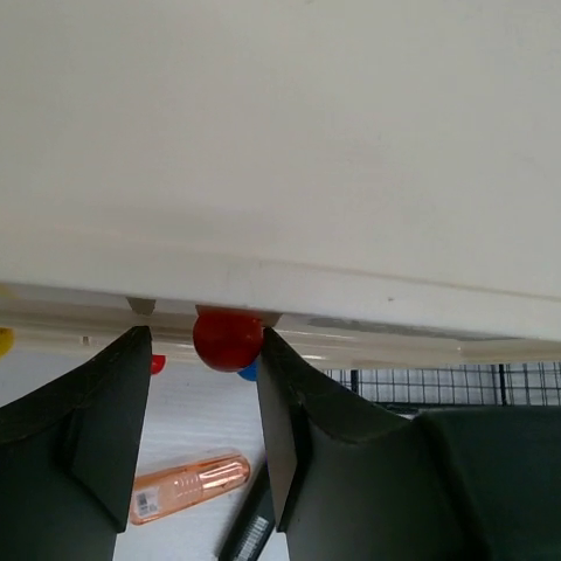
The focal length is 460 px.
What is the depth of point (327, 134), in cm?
9.8
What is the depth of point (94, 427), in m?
0.082
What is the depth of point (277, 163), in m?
0.093
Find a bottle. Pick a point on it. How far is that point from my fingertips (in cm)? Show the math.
Where the fingertips would meet: pixel (199, 337), depth: about 14.9 cm
Bottle: pixel (165, 491), depth: about 28.9 cm
Forward = object depth - fingertip depth = 28.9 - 14.9 = 14.0 cm
Right of the fingertips: about -2.7 cm
Down from the fingertips: about 11.3 cm
Distance = sqrt(forward^2 + right^2 + down^2) = sqrt(14.0^2 + (-2.7)^2 + 11.3^2) = 18.2 cm
